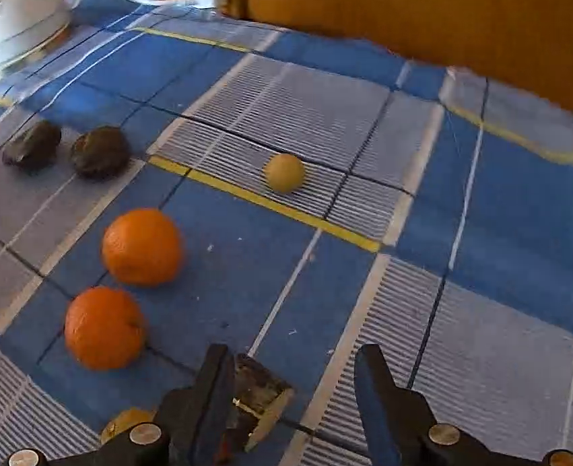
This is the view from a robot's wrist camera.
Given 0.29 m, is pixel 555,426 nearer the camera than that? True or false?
true
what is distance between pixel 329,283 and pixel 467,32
0.286 m
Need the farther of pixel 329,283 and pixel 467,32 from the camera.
pixel 467,32
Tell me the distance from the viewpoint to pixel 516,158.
0.276 m
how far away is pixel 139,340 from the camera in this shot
0.173 m
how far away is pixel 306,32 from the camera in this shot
0.379 m
